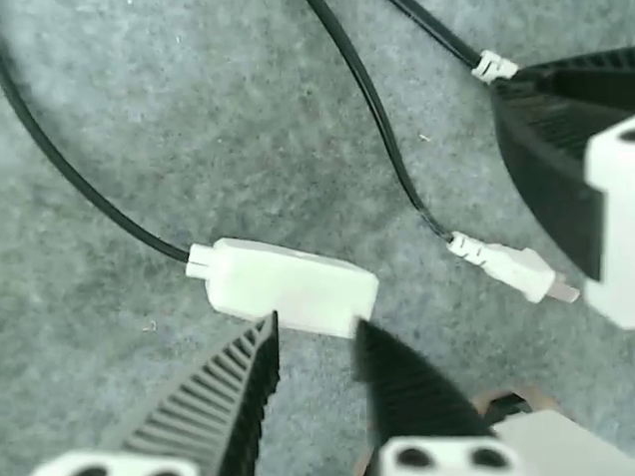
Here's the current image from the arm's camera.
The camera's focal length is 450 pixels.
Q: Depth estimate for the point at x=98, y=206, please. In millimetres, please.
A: 118
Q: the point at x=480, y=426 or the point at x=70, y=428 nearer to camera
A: point at x=480, y=426
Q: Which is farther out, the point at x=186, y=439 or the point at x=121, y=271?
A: point at x=121, y=271
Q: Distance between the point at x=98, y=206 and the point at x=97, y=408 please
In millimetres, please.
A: 57
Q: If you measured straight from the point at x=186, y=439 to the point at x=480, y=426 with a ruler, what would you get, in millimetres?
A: 51
